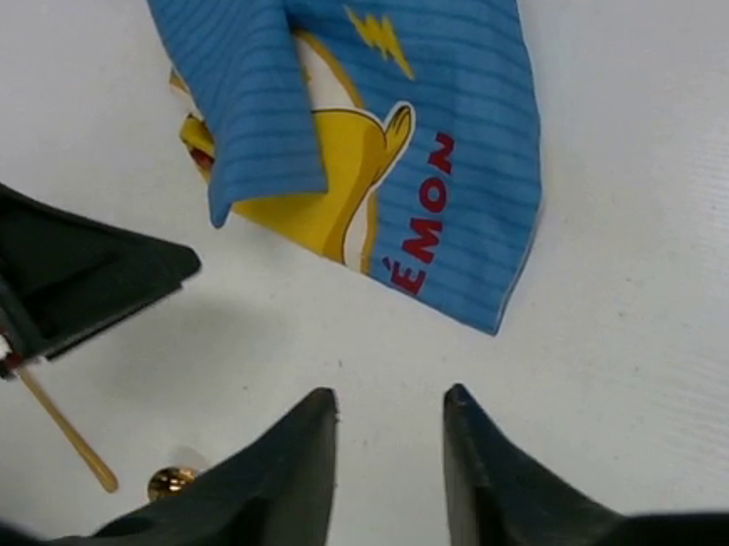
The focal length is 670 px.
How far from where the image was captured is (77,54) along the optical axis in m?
0.538

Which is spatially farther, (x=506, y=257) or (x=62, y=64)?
(x=62, y=64)

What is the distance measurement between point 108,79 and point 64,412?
0.253 m

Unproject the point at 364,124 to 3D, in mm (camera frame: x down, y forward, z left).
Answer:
(-84, 386, -1)

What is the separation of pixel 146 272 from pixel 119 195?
0.226 metres

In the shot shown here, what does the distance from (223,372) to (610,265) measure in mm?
252

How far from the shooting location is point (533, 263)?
1.123ft

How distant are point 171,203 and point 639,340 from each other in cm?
32.1

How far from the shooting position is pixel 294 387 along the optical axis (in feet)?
1.342

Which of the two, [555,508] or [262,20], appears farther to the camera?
[262,20]

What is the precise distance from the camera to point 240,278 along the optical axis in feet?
1.436

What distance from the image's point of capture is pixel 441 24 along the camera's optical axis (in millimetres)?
330

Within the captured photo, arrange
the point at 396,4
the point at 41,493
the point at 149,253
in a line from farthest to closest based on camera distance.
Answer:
the point at 41,493 > the point at 396,4 > the point at 149,253

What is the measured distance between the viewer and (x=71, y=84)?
0.538 meters

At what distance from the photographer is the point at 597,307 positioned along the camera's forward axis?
32.5 centimetres

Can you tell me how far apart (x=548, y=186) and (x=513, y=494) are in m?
0.282

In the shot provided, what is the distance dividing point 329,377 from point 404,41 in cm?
19.3

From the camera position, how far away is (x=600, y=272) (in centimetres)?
32.6

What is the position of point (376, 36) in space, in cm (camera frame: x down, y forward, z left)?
(-12.4, 35.5, -0.7)

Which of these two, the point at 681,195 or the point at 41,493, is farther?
the point at 41,493

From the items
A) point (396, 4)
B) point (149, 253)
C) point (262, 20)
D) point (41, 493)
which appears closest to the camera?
point (149, 253)

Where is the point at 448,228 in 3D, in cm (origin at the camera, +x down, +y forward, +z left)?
(-2.4, 36.2, -4.6)

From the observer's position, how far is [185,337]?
456 mm
